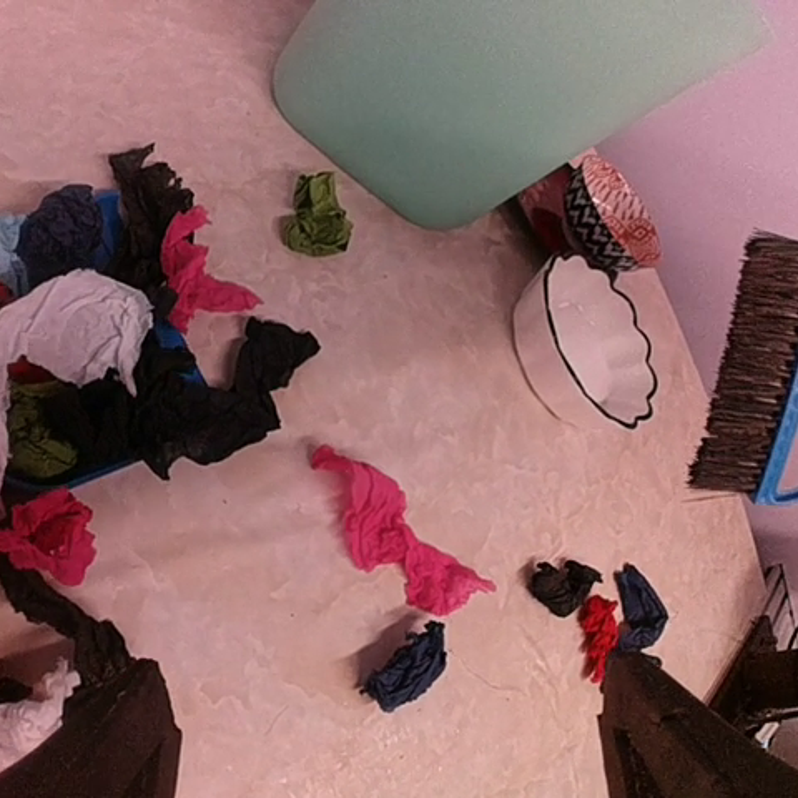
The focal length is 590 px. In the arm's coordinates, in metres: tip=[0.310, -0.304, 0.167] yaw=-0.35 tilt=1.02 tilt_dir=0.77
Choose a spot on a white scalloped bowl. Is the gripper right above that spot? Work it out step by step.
White scalloped bowl: pixel (584, 349)
Spot straight below the gripper: (160, 658)
Gap right in the image: about 0.305 m
Gap up in the image: about 0.229 m
Image right, in the arm's axes = (cos(yaw), sin(yaw)) = (cos(-0.35), sin(-0.35)) = (0.939, -0.343)
Image up, in the arm's axes = (-sin(yaw), cos(yaw)) = (0.343, 0.939)
Move = gap right * image right + gap up * image up = 0.305 * (0.939, -0.343) + 0.229 * (0.343, 0.939) = (0.365, 0.110) m
New position = tip + move = (0.310, -0.304) + (0.365, 0.110) = (0.675, -0.194) m
Length of the move = sqrt(0.365^2 + 0.110^2) = 0.381 m
Lined up (within 0.02 m)? 0.381 >= 0.02, so no
